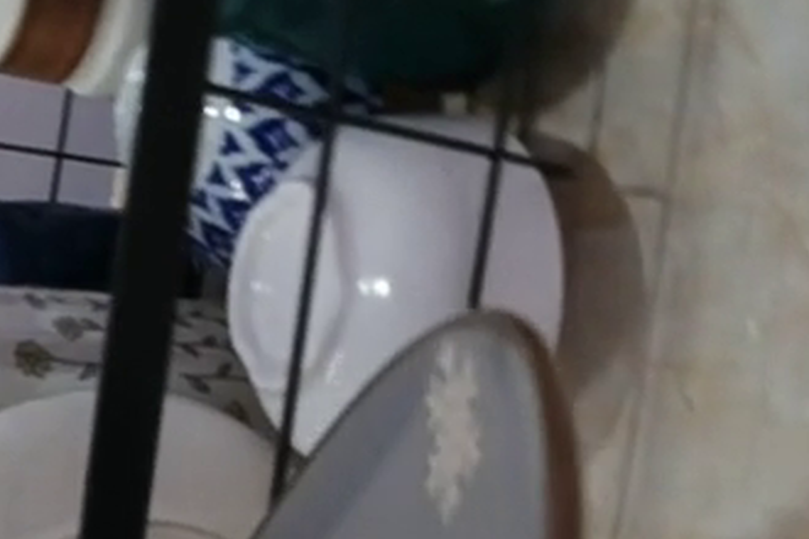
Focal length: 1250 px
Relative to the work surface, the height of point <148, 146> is 15.3 cm.
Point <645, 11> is 0.0 cm above the work surface.
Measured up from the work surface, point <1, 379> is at 13.1 cm.
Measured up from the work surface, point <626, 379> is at 0.0 cm.
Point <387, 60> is 5.9 cm above the work surface.
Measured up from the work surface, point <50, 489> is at 12.8 cm.
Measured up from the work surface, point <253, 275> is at 7.5 cm.
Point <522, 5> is 3.3 cm above the work surface.
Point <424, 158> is 6.0 cm above the work surface.
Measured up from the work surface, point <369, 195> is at 7.2 cm.
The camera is 25.5 cm above the work surface.
